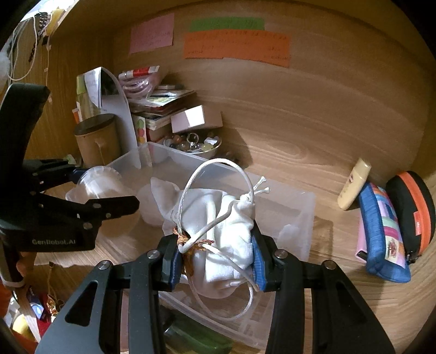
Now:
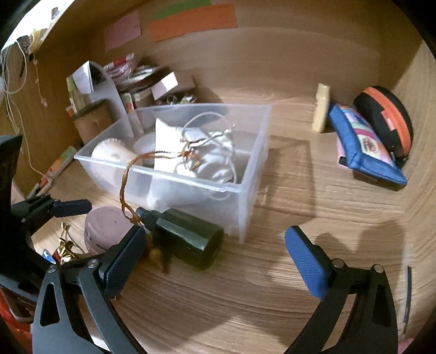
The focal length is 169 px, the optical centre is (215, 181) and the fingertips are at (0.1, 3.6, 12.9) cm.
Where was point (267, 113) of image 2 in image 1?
[310, 207]
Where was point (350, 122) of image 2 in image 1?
[381, 216]
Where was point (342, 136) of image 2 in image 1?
[369, 233]
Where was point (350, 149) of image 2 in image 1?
[374, 254]
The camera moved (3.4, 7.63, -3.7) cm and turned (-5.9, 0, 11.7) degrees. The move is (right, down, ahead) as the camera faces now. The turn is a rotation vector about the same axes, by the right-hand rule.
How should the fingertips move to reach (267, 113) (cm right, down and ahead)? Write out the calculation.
Same point in image 1: (310, 207)
Lens distortion: too large to triangulate
Depth ≈ 18.1 cm
Right of the camera ≈ 6.2 cm
Down from the camera ≈ -7.9 cm
Offset = (right, down, depth) - fingertips = (6.2, -7.9, 18.1) - (0.1, 3.6, 12.9) = (6.1, -11.5, 5.2) cm
Between the fingers? no
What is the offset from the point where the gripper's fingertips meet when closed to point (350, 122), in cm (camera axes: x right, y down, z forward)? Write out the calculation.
Same point in image 1: (381, 216)
Lens distortion: too large to triangulate
Depth ≈ 18.6 cm
Right of the camera ≈ 20.9 cm
Down from the camera ≈ -9.1 cm
Offset = (right, down, depth) - fingertips = (20.9, -9.1, 18.6) - (0.1, 3.6, 12.9) = (20.8, -12.7, 5.7) cm
Between the fingers? no
